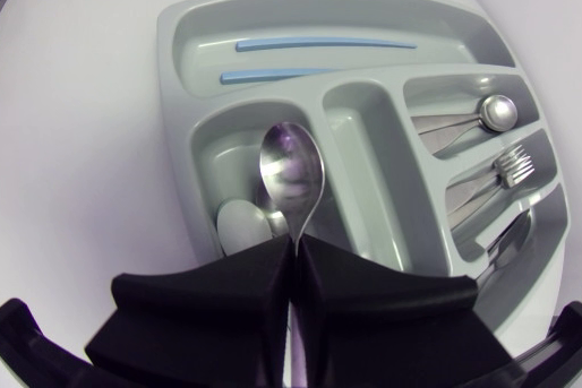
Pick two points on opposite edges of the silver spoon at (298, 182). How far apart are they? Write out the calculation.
Real size: about 2.5 cm
Edges: (268, 195), (324, 173)
Size in pixels = sqrt((324 - 268)^2 + (195 - 173)^2) = 60 px
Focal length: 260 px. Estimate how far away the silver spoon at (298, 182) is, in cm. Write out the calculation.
Depth = focal length * real size / size in pixels = 260 * 2.5 / 60 = 10.8 cm
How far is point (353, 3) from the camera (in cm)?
16.8
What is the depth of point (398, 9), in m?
0.184
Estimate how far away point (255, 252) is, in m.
0.077
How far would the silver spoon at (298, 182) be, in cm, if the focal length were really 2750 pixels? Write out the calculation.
Depth = focal length * real size / size in pixels = 2750 * 2.5 / 60 = 114.6 cm
